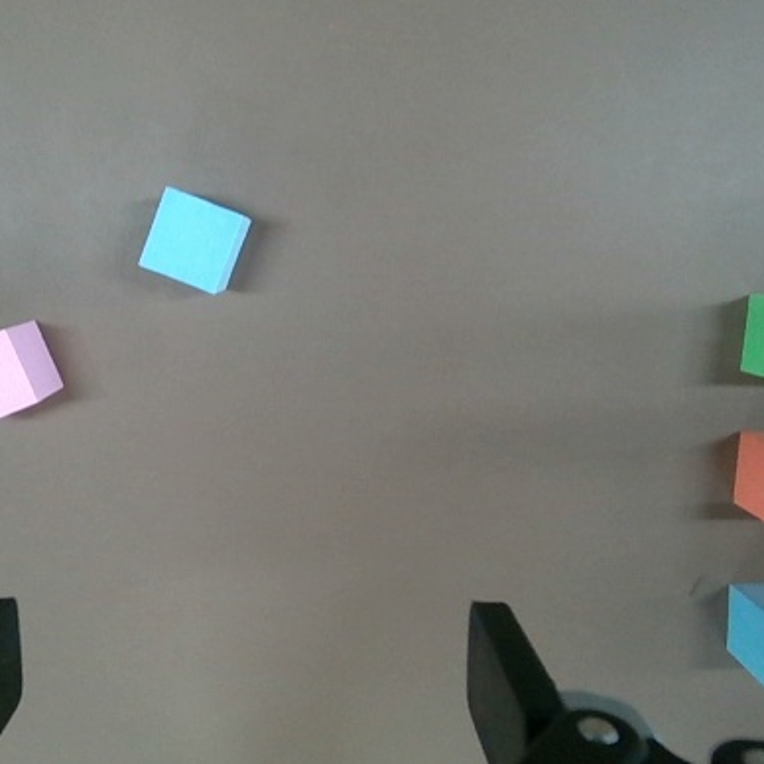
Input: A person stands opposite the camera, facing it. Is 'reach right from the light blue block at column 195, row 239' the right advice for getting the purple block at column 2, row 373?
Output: yes
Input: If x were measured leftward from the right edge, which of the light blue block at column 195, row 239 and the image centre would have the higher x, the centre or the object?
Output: the object
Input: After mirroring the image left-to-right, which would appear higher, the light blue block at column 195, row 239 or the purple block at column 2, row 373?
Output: the light blue block
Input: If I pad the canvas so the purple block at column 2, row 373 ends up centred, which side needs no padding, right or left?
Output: right
